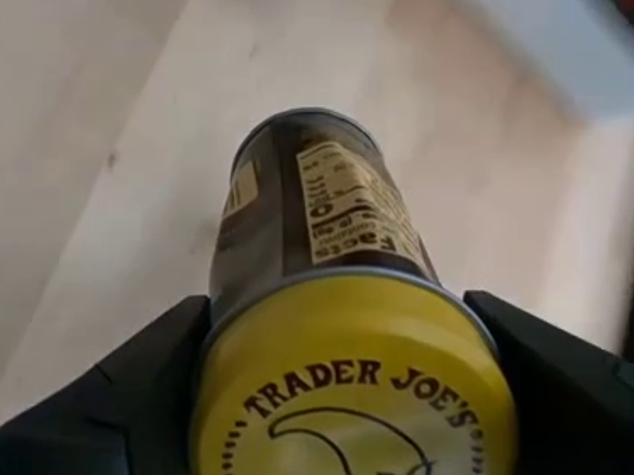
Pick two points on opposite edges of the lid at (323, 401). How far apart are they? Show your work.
Actual size ≈ 4.2 cm
Opposite edges: (197, 401), (511, 401)
Apparent size = 511 - 197 = 314 px
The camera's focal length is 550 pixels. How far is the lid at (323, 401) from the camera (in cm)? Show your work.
Depth = focal length × actual size / apparent size = 550 × 4.2 / 314 = 7.4 cm
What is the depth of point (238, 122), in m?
0.253
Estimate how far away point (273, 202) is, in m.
0.112
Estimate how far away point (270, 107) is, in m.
0.260
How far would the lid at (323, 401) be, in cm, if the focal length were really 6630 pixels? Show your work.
Depth = focal length × actual size / apparent size = 6630 × 4.2 / 314 = 88.7 cm
